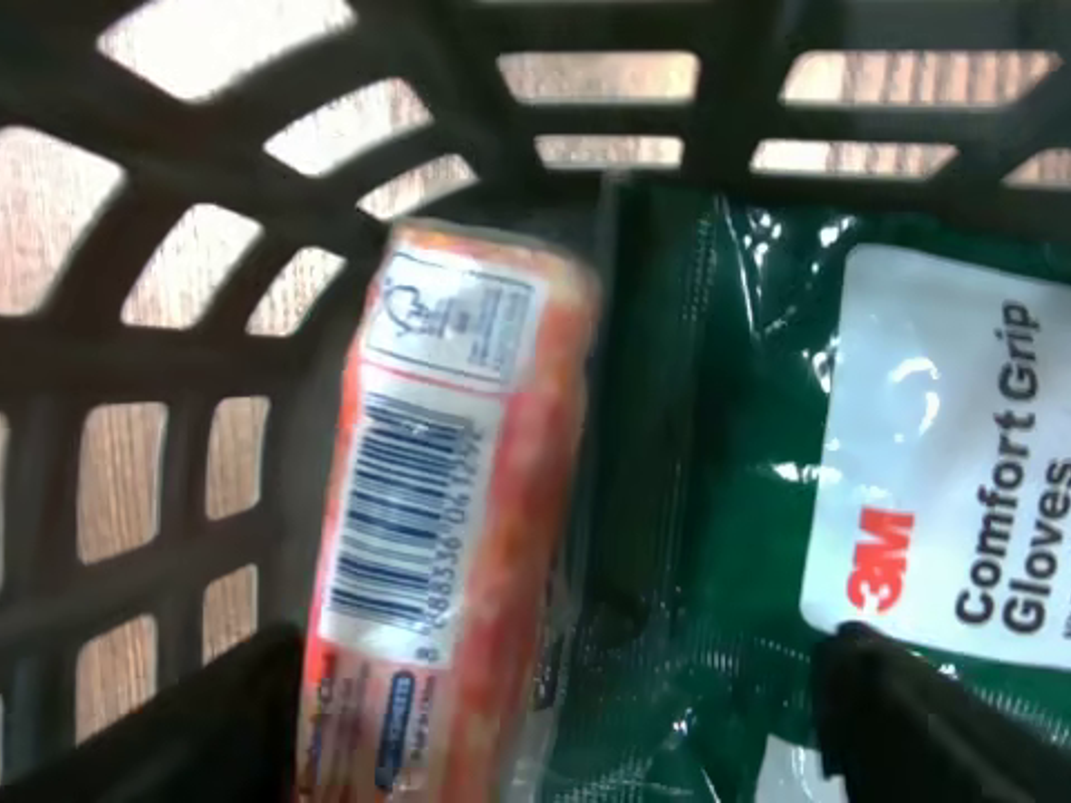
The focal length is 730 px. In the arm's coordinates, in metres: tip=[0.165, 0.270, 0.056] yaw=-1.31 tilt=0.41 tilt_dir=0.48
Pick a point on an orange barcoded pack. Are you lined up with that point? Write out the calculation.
Orange barcoded pack: pixel (442, 491)
Spot straight below the gripper: (593, 550)
Gap right in the picture ≈ -0.011 m
Gap up in the picture ≈ 0.026 m
Picture right, in the arm's axes = (cos(yaw), sin(yaw)) = (cos(-1.31), sin(-1.31)) = (0.258, -0.966)
Picture up, in the arm's axes = (-sin(yaw), cos(yaw)) = (0.966, 0.258)
Move = gap right × picture right + gap up × picture up = -0.011 × (0.258, -0.966) + 0.026 × (0.966, 0.258) = (0.022, 0.017) m
Target = tip + move = (0.165, 0.270) + (0.022, 0.017) = (0.187, 0.287) m
Length of the move = √(0.022² + 0.017²) = 0.028 m
Lined up (within 0.02 m)? 0.028 ≥ 0.02, so no
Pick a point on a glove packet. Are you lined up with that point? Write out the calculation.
Glove packet: pixel (1018, 449)
Spot straight below the gripper: (593, 550)
Gap right in the picture ≈ 0.081 m
Gap up in the picture ≈ 0.024 m
Picture right, in the arm's axes = (cos(yaw), sin(yaw)) = (cos(-1.31), sin(-1.31)) = (0.258, -0.966)
Picture up, in the arm's axes = (-sin(yaw), cos(yaw)) = (0.966, 0.258)
Move = gap right × picture right + gap up × picture up = 0.081 × (0.258, -0.966) + 0.024 × (0.966, 0.258) = (0.044, -0.072) m
Target = tip + move = (0.165, 0.270) + (0.044, -0.072) = (0.209, 0.198) m
Length of the move = √(0.044² + (-0.072)²) = 0.084 m
Lined up (within 0.02 m)? 0.084 ≥ 0.02, so no
